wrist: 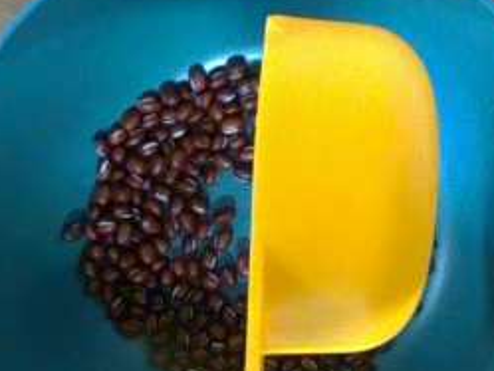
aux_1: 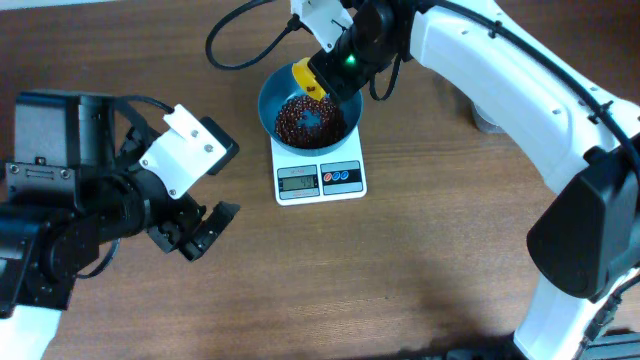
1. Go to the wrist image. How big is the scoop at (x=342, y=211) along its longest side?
around 5.8 cm
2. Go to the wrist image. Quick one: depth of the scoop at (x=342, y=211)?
around 10.3 cm
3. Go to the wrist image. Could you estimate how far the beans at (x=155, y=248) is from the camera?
around 22.2 cm
